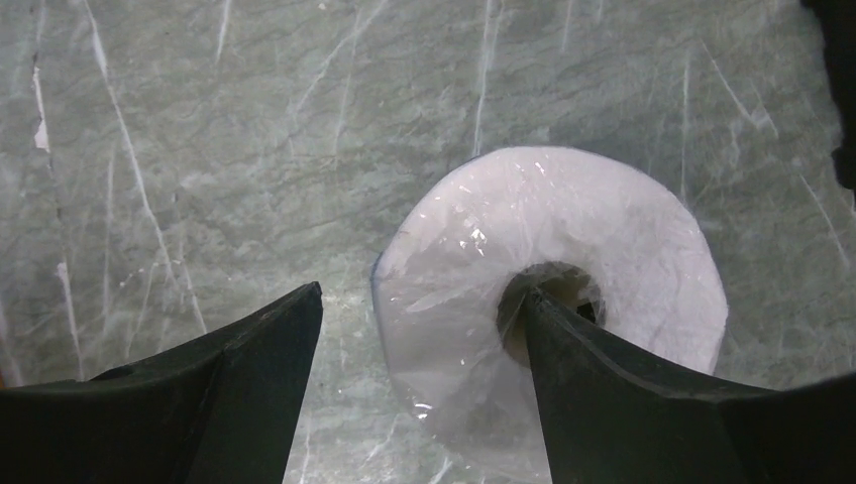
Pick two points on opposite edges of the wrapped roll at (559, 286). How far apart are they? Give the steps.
Physical size ≈ 11.8 cm
Edges: (399, 395), (683, 204)
Size in pixels = √((683 − 399)² + (395 − 204)²) = 342 px
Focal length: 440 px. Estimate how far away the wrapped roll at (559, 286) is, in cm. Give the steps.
Distance = focal length × physical size ÷ size in pixels = 440 × 11.8 ÷ 342 = 15.2 cm
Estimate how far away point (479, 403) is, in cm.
14.9
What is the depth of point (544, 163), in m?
0.151
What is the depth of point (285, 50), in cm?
24.2
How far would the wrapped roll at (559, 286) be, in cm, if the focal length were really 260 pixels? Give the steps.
Distance = focal length × physical size ÷ size in pixels = 260 × 11.8 ÷ 342 = 9.0 cm
